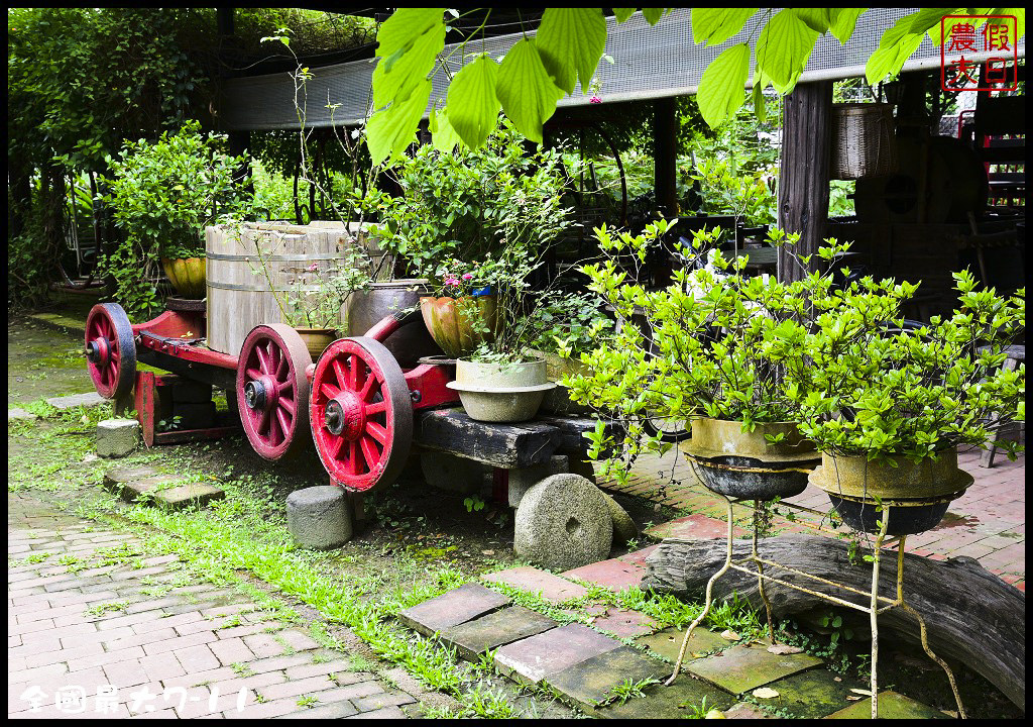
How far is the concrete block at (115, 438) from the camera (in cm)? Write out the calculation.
Opposite edges: (95, 438), (141, 438)
True span ≈ 35.0 cm
Apparent span = 141 - 95 = 46 px
Focal length ≈ 980 px
Depth = focal length × true span / apparent span = 980 × 35.0 / 46 = 745.7 cm
